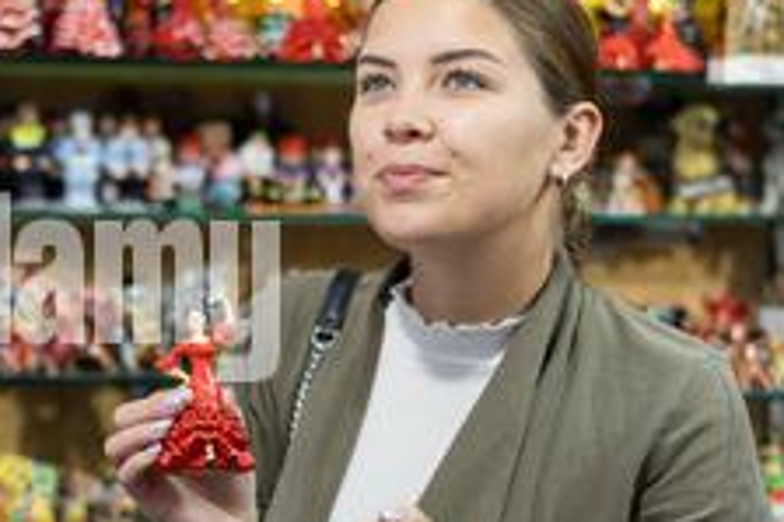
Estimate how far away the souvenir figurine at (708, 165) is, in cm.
422.3
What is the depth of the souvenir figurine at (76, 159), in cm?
394.3
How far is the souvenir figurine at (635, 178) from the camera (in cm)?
420.3
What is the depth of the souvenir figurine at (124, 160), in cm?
397.3
